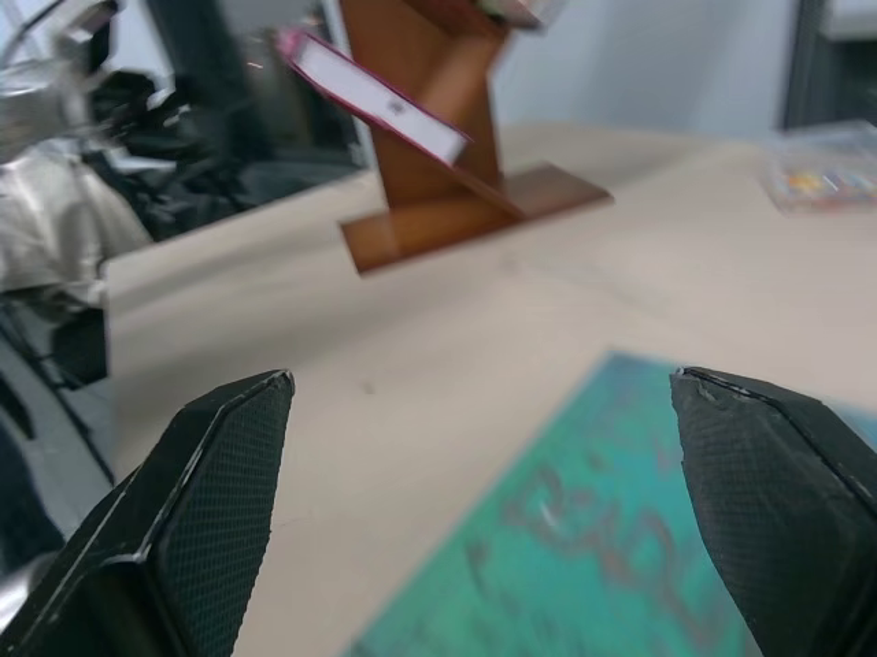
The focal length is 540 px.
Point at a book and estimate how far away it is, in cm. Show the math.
Location: (339, 78)
Edges: (280, 39), (457, 156)
Apparent size = sqrt((457 - 280)^2 + (156 - 39)^2) = 212 px
Real size ≈ 16.9 cm
Distance from the camera = focal length * real size / apparent size = 540 * 16.9 / 212 = 43.0 cm
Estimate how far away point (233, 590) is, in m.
0.072
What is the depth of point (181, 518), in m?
0.061
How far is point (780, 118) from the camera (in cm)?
75.1
